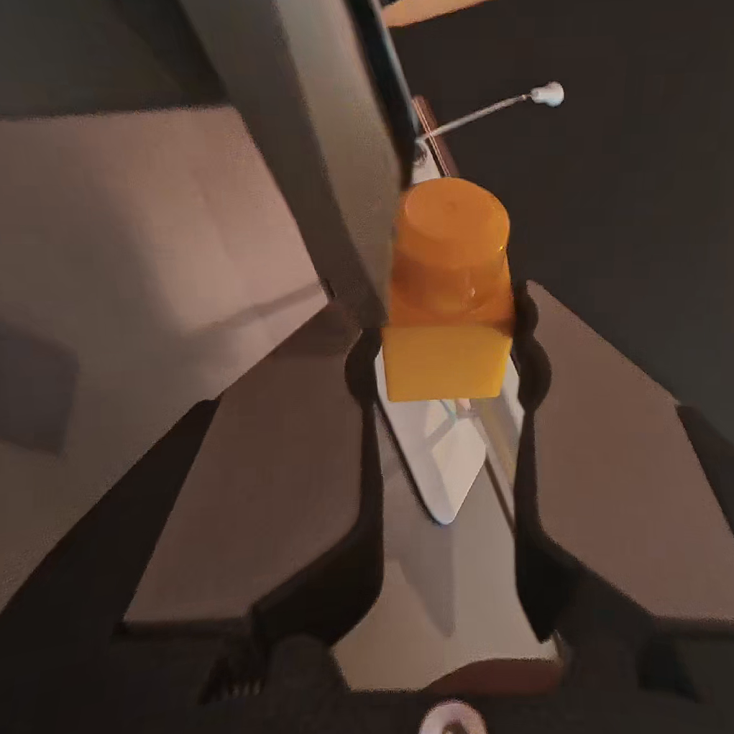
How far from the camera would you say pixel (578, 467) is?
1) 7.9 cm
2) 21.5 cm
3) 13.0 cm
1
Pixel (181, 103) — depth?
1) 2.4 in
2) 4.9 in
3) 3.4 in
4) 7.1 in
3
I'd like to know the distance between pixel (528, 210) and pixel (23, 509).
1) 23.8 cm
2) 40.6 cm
1
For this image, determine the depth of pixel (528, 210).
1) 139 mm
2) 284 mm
2
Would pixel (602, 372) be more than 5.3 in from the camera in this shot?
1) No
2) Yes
1
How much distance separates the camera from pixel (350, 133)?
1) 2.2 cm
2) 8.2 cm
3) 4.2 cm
2
